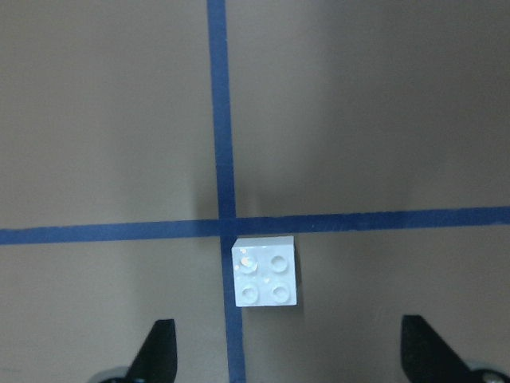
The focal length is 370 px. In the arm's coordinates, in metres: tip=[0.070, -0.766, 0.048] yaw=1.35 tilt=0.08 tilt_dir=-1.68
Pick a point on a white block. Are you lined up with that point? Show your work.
White block: pixel (263, 261)
Spot straight below the gripper: (286, 302)
Error right in the image ≈ -0.012 m
Error up in the image ≈ 0.020 m
Image right, in the arm's axes = (cos(yaw), sin(yaw)) = (cos(1.35), sin(1.35)) = (0.219, 0.976)
Image up, in the arm's axes = (-sin(yaw), cos(yaw)) = (-0.976, 0.219)
Move = error right · image right + error up · image up = -0.012 · (0.219, 0.976) + 0.020 · (-0.976, 0.219) = (-0.022, -0.007) m
New position = tip + move = (0.070, -0.766) + (-0.022, -0.007) = (0.048, -0.773) m
Length of the move = √((-0.022)² + (-0.007)²) = 0.023 m
Lined up (within 0.02 m)? 0.023 ≥ 0.02, so no
